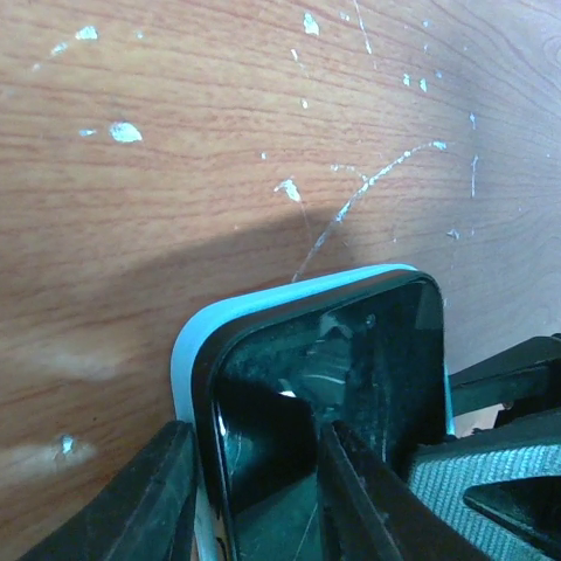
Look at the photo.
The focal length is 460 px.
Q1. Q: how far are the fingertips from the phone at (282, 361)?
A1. About 2.0 cm from the phone at (282, 361).

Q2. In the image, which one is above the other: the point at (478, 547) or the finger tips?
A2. In the image, the finger tips are above the point at (478, 547).

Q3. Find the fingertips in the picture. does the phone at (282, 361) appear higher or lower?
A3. The phone at (282, 361) is higher in the picture.

